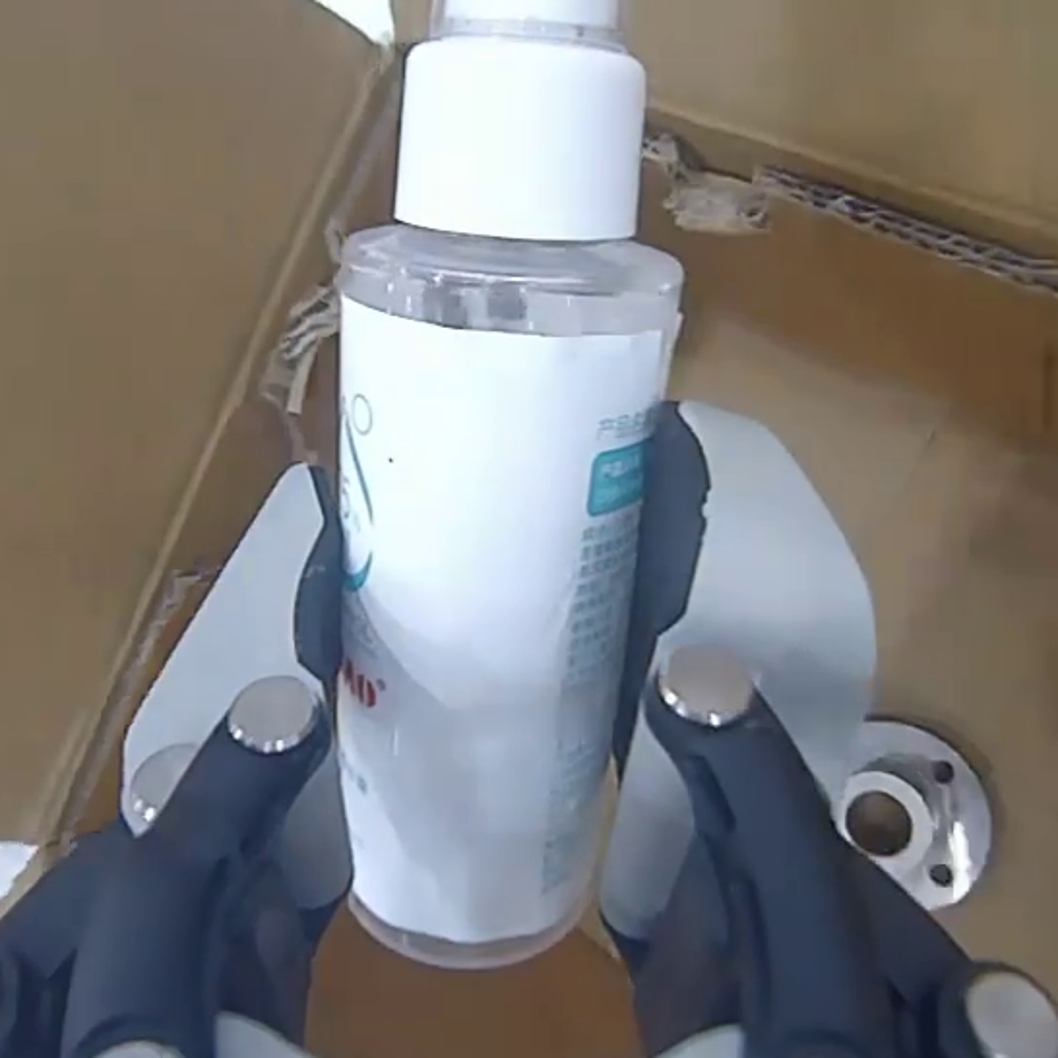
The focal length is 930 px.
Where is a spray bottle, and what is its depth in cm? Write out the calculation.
Location: (504, 328)
Edges: (341, 344), (671, 345)
Size in the image = √((671 - 341)² + (345 - 344)²) = 330 px
True size ≈ 3.7 cm
Distance = focal length × true size / size in the image = 930 × 3.7 / 330 = 10.4 cm
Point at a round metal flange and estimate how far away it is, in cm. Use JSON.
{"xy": [909, 803], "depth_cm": 25.5}
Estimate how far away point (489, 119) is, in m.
0.096
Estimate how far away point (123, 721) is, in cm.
23.6
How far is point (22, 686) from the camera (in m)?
0.216
